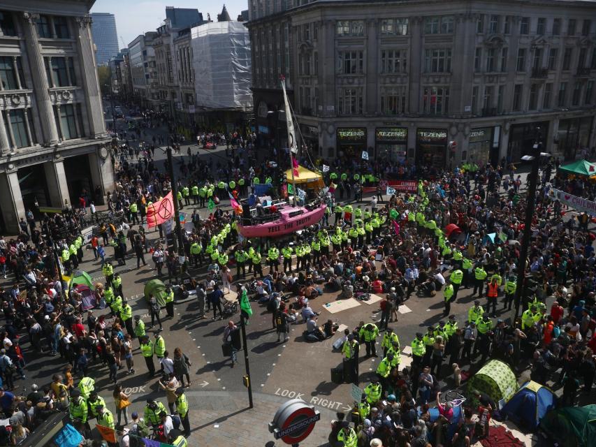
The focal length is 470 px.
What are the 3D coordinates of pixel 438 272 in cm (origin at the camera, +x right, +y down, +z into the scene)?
(679, 238, 2253)

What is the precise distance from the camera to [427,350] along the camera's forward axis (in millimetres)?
15516

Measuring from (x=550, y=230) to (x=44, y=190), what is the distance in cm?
3522

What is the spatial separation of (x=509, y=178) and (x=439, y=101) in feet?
30.9

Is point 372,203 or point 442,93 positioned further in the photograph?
point 442,93

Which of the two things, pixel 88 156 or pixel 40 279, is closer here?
pixel 40 279

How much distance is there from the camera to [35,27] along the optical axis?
3284 centimetres

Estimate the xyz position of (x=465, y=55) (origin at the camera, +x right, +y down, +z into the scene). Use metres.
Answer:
(14.61, -14.64, 40.62)

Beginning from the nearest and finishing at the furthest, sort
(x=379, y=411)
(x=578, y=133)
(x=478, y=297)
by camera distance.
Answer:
(x=379, y=411) → (x=478, y=297) → (x=578, y=133)

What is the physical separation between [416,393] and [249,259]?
1129 centimetres

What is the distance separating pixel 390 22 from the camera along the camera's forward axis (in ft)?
139

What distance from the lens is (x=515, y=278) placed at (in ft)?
67.1

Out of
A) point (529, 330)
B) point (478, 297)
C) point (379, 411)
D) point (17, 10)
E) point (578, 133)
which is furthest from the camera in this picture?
point (578, 133)

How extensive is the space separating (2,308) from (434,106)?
37.5 meters

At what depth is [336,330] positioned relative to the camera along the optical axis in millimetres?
18943

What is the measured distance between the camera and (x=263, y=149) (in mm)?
59828

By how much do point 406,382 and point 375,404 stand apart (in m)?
1.37

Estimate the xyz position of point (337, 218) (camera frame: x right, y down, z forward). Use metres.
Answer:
(2.55, -0.30, 30.38)

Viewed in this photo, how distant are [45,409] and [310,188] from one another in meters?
26.3

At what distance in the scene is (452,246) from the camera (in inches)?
976

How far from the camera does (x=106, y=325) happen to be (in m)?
19.5

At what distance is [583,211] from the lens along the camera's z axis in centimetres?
2545

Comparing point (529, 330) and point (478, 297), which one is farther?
point (478, 297)
